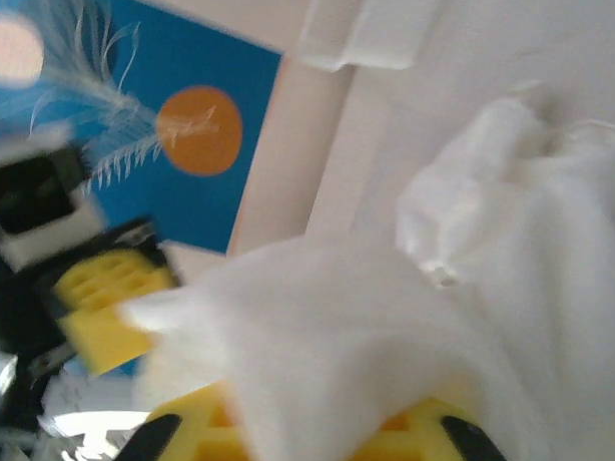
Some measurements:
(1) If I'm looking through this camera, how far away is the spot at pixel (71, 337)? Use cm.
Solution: 17.2 centimetres
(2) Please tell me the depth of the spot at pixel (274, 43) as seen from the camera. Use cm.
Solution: 73.1 centimetres
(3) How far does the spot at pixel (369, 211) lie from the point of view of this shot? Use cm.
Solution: 53.3 centimetres
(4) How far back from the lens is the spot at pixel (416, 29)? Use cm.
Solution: 48.2 centimetres
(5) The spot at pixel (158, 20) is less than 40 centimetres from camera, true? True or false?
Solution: false
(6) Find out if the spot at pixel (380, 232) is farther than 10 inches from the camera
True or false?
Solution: true
